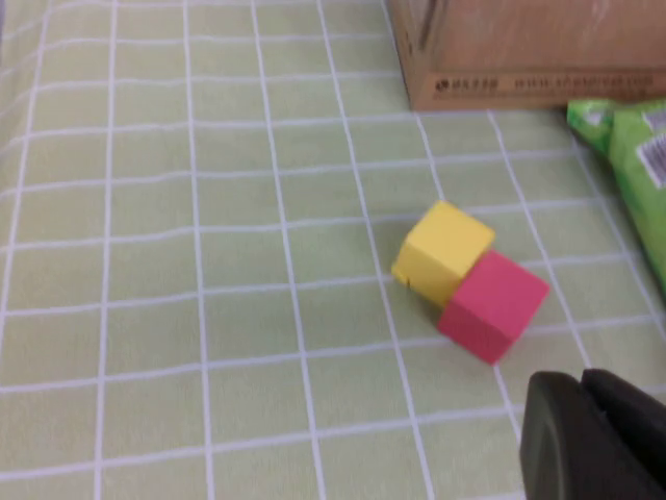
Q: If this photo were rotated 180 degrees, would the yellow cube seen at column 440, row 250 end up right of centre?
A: No.
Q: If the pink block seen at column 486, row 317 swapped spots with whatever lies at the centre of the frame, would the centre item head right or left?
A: Right.
